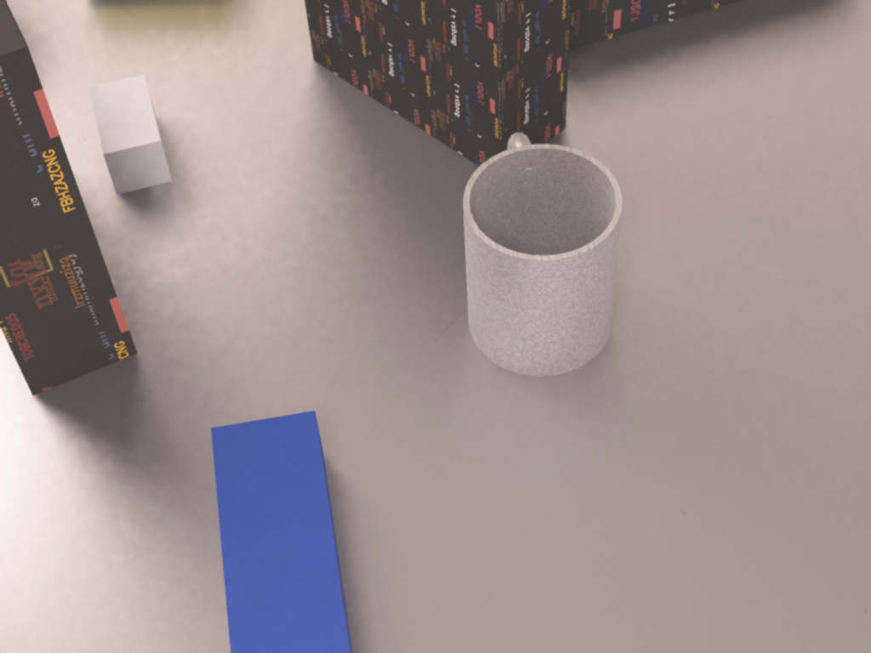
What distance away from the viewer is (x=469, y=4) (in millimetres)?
732

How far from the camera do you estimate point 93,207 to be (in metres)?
0.818

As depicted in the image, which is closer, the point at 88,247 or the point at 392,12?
the point at 88,247

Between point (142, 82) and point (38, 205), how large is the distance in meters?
0.208

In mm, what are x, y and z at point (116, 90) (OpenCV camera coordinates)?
(-188, -140, 830)

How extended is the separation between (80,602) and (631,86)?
1.464 ft

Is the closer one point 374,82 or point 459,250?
point 459,250

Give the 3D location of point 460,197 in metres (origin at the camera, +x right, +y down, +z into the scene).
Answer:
(0.014, -0.074, 0.809)

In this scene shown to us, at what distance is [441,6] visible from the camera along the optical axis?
751 mm

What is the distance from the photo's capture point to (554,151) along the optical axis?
0.702 metres

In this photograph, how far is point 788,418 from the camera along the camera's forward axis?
0.705 meters

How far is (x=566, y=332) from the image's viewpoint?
2.303 feet

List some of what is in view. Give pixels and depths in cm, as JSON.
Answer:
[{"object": "mug", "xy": [540, 292], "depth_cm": 67.4}]

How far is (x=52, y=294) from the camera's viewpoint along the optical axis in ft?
2.261

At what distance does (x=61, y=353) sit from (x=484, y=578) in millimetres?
248

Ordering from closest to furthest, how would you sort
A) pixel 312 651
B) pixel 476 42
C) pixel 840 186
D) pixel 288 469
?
pixel 312 651 < pixel 288 469 < pixel 476 42 < pixel 840 186

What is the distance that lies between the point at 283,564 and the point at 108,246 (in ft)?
0.852

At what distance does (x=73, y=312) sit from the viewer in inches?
27.75
